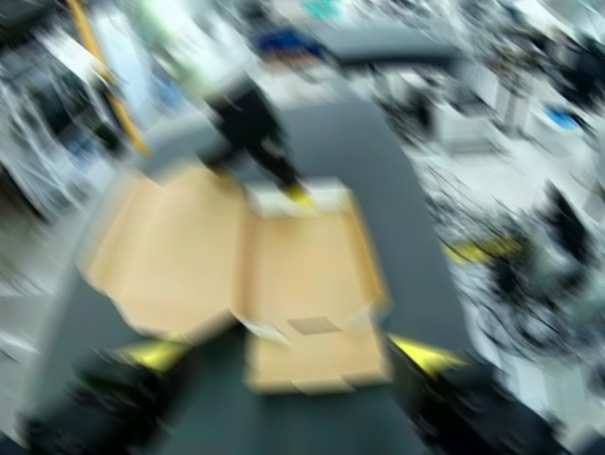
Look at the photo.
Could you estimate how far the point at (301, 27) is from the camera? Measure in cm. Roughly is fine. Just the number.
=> 346
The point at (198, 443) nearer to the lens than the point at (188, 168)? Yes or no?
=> yes
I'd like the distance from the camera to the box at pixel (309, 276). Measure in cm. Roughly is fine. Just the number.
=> 35
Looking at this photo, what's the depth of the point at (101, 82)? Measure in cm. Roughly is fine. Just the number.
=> 273
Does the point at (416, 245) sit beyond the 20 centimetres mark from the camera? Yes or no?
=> yes
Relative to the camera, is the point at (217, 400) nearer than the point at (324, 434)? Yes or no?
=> no
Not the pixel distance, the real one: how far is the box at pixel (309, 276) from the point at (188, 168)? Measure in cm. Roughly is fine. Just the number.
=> 22
